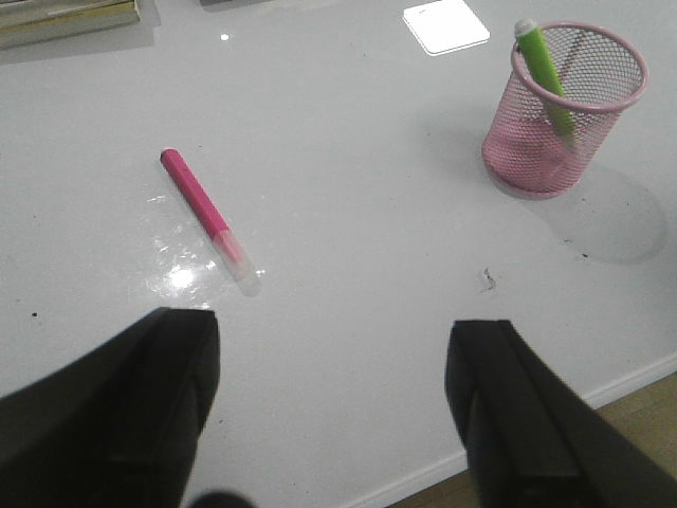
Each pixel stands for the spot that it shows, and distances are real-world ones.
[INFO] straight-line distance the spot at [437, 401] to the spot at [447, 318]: 0.057 meters
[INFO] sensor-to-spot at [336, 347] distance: 0.344 meters
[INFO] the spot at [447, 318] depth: 0.356 meters
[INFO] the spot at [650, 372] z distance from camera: 0.338 meters
